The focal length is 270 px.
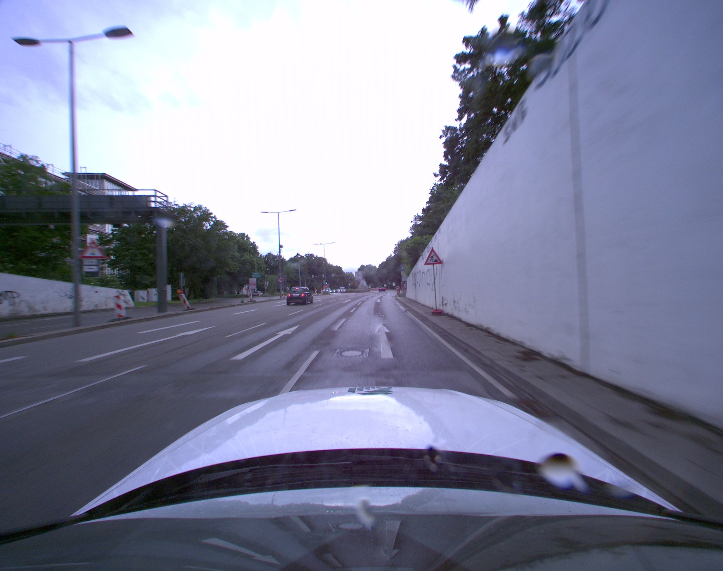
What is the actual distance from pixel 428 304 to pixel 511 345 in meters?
9.95

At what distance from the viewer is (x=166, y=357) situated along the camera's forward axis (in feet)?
19.5

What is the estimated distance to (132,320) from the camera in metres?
11.7

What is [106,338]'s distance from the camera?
8200mm

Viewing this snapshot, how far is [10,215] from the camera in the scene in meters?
14.1

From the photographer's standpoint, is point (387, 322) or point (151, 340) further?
point (387, 322)

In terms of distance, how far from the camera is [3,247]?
21.0 metres

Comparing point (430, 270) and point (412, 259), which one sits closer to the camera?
point (430, 270)

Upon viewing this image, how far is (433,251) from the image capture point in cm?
1222

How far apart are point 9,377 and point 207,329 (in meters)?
5.05

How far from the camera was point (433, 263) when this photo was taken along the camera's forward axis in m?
12.3

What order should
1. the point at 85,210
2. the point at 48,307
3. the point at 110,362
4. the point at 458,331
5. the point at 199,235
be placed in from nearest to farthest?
the point at 110,362, the point at 458,331, the point at 85,210, the point at 48,307, the point at 199,235

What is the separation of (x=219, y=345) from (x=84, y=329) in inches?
249

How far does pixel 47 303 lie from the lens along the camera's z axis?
20293 millimetres

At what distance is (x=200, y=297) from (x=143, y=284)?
485 inches

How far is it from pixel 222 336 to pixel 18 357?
13.2 ft

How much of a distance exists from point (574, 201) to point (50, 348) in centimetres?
1197

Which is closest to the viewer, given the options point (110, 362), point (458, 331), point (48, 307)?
point (110, 362)

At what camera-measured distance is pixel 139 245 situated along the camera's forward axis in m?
35.2

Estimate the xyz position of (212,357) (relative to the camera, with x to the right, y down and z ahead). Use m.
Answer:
(-3.31, 1.57, 5.84)

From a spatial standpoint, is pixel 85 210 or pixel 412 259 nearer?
pixel 85 210

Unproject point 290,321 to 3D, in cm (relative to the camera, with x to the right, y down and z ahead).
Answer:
(-330, 159, 1171)

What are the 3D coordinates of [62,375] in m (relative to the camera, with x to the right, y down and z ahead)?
(-5.43, 1.62, 4.82)
